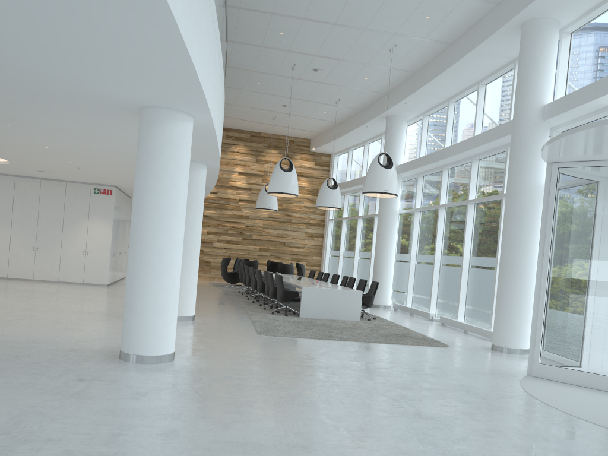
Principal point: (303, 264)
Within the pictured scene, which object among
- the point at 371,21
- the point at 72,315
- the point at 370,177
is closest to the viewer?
the point at 72,315

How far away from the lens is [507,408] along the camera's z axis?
5.77 metres

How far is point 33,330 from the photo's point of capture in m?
7.91

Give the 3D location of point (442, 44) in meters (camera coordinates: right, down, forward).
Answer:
(3.26, -5.18, 12.42)

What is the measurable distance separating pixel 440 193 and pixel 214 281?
38.2ft

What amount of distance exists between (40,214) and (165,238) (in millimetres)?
11235

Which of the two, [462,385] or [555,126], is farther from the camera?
[555,126]

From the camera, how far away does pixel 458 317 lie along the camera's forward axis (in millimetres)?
13112

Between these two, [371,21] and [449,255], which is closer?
[371,21]

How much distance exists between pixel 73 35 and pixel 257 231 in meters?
19.0

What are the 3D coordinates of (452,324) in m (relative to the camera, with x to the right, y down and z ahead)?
(3.64, 1.47, 12.89)

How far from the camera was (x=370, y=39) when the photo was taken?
1247 cm

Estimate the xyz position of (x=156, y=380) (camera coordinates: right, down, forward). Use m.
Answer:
(-1.58, 1.25, 5.64)

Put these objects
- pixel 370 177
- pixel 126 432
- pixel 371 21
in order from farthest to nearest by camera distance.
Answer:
pixel 370 177 > pixel 371 21 > pixel 126 432

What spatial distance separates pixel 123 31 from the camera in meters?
4.11

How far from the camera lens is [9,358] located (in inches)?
238

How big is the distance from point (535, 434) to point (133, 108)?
5749mm

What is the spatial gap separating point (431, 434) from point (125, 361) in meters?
3.76

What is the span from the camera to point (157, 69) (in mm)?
4950

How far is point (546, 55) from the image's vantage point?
9.56 meters

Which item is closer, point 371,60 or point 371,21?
point 371,21

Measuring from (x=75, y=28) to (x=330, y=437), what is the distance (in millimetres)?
3859

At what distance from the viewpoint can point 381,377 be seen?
674 cm
